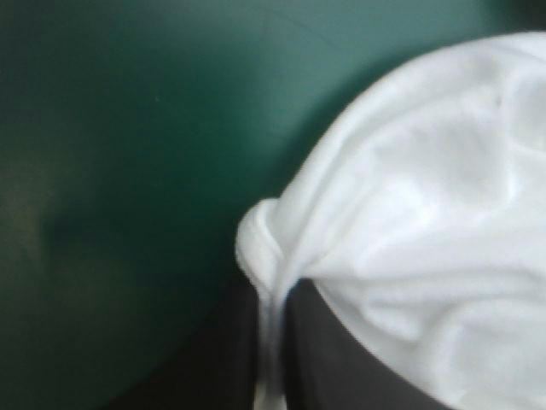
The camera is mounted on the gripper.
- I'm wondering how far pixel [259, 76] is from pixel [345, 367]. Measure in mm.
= 63
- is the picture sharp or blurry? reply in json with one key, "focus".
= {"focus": "blurry"}
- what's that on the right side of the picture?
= it's a crumpled piece of white cloth.
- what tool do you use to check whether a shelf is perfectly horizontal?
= a spirit level
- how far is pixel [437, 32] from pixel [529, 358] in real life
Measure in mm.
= 97
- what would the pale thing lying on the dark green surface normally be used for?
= it's some kind of fabric, so it's probably for wearing or for wiping and drying things, though i can't tell which.
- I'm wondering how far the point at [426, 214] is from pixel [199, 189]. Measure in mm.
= 58
